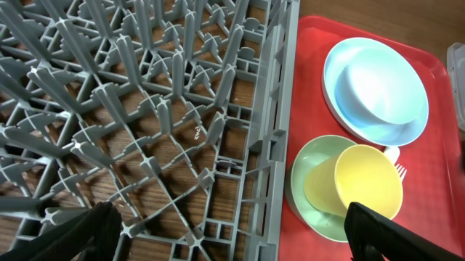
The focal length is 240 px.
Is the gripper's right side, from the camera's view, the side facing the cup?
yes

Taking x to grow rightward, would the offset dx = x_object - x_centre for the cup be negative or positive?
positive

A card covers exactly one half of the image, right or left. Which half must it be if the part of the green bowl at (328, 145) is hidden?
right

